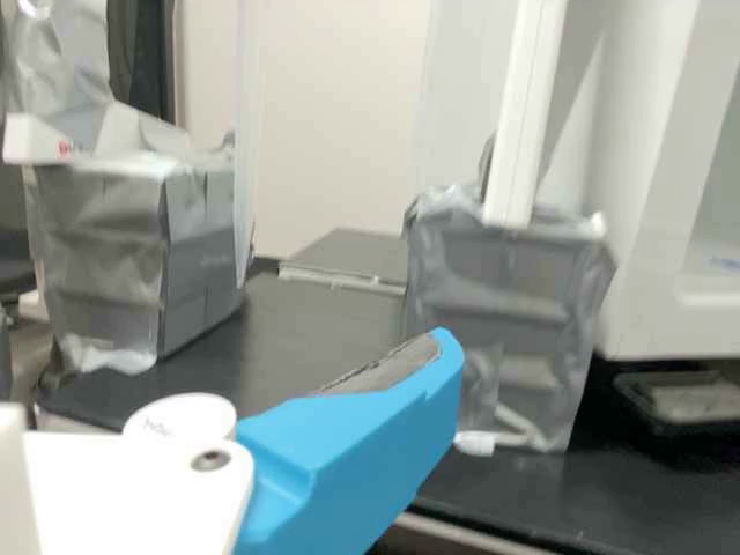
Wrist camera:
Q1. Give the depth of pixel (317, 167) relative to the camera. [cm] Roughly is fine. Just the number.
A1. 104

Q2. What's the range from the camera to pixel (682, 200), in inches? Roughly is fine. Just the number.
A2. 10

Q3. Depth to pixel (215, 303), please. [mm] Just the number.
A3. 350

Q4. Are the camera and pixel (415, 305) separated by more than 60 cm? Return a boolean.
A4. false

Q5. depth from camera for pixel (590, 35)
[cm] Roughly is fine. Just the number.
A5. 28

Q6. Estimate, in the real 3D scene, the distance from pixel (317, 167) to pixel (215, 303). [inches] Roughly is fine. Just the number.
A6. 29

